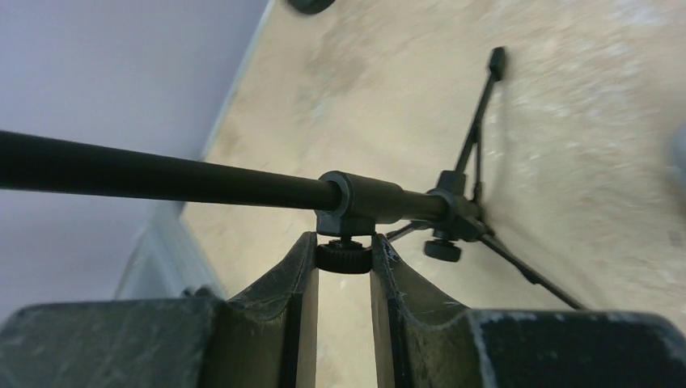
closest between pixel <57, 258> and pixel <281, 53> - pixel <281, 53>
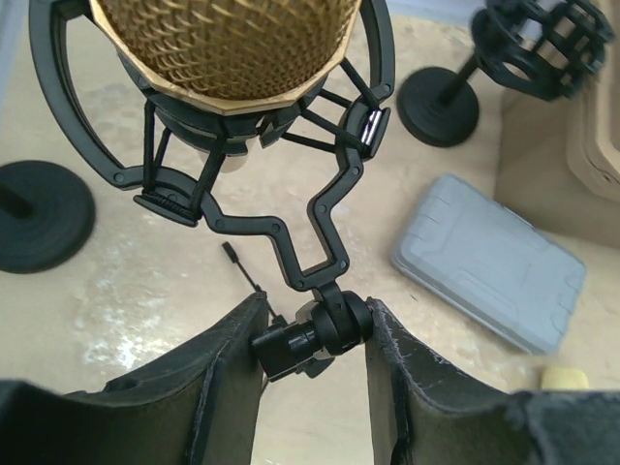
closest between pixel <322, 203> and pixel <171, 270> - pixel <322, 203>
